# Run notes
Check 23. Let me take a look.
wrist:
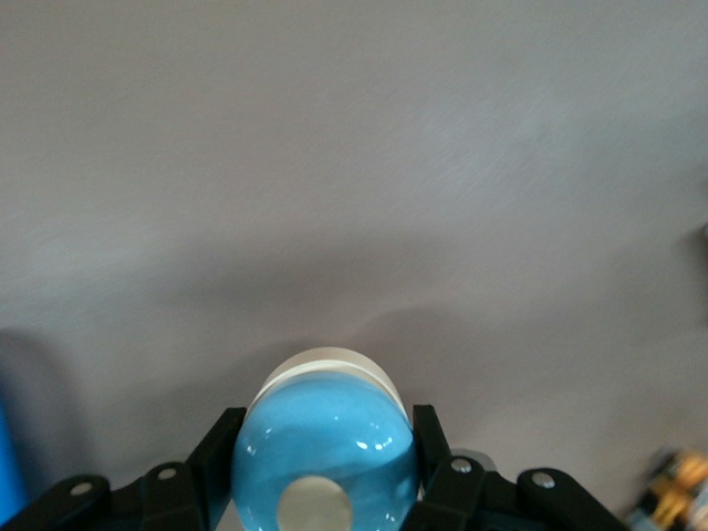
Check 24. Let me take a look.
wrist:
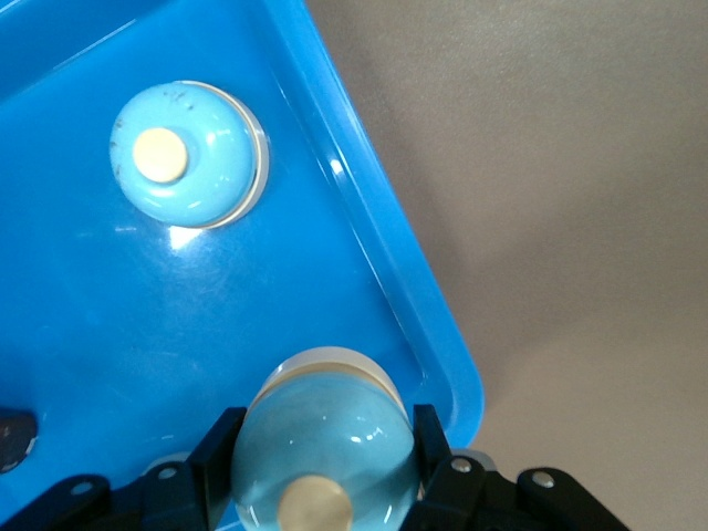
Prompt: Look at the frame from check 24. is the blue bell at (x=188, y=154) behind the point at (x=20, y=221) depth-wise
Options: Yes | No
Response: No

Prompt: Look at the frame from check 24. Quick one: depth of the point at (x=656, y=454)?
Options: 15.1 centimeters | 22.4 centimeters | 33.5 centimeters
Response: 22.4 centimeters

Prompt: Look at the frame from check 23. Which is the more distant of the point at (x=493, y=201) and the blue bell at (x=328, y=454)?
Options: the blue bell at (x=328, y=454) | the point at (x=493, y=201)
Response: the point at (x=493, y=201)

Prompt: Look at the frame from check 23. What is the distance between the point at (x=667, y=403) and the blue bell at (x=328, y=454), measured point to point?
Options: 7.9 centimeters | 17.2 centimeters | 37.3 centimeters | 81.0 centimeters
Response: 17.2 centimeters

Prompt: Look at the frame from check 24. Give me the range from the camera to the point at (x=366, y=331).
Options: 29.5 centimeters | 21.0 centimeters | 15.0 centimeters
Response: 21.0 centimeters

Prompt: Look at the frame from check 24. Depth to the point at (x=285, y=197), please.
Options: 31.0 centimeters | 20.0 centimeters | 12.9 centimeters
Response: 20.0 centimeters

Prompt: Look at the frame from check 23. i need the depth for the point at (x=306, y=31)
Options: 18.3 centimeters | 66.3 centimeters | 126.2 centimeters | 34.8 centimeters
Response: 18.3 centimeters

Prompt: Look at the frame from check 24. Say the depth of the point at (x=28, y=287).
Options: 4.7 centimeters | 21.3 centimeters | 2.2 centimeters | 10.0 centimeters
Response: 21.3 centimeters

